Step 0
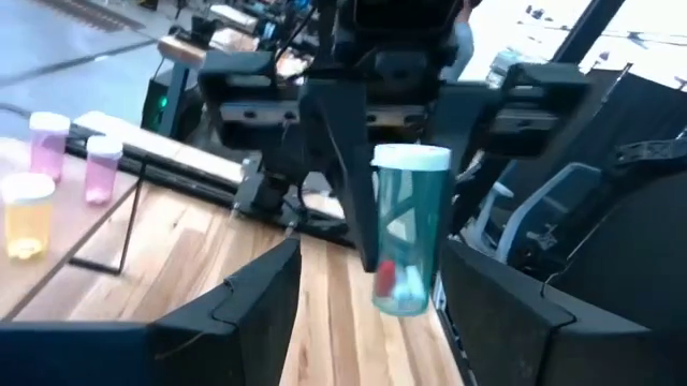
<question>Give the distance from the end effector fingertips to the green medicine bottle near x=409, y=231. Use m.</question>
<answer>0.020 m.</answer>
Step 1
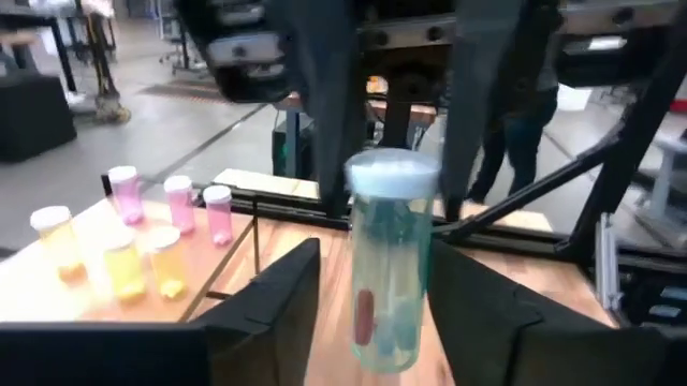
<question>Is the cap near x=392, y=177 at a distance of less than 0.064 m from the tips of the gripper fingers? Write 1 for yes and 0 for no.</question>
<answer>1</answer>
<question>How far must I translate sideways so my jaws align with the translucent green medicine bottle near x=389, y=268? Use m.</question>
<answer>Right: 0.002 m.</answer>
